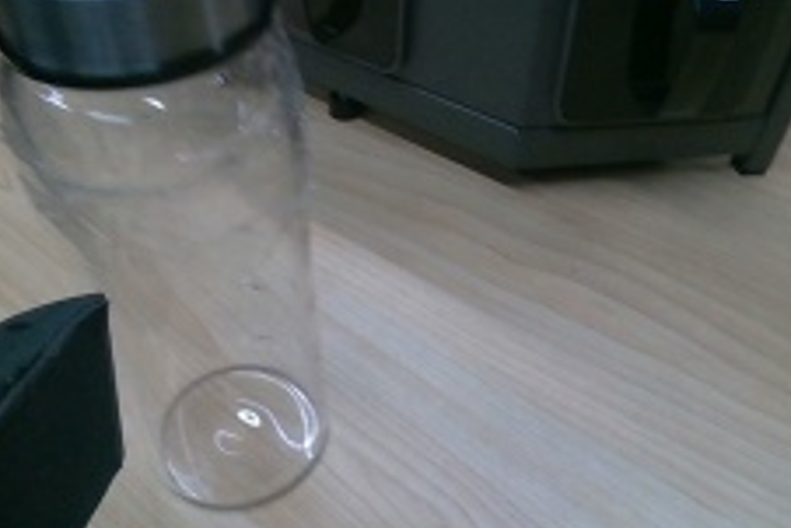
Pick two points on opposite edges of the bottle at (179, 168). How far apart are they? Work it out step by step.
Real size ≈ 5.4 cm
Opposite edges: (33, 191), (303, 150)
Size in the image = √((303 − 33)² + (191 − 150)²) = 273 px
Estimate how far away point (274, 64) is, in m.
0.146
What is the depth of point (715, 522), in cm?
23.2
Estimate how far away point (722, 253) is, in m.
0.312
